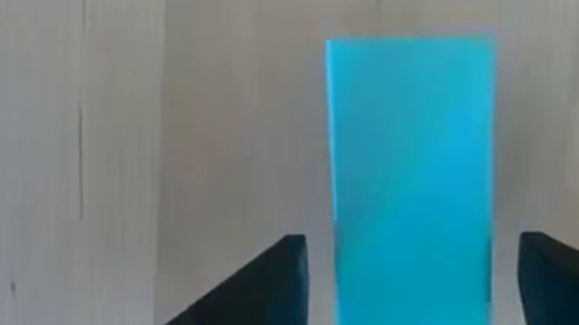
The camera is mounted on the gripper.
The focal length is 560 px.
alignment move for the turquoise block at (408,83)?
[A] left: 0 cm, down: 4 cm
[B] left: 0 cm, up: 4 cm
B
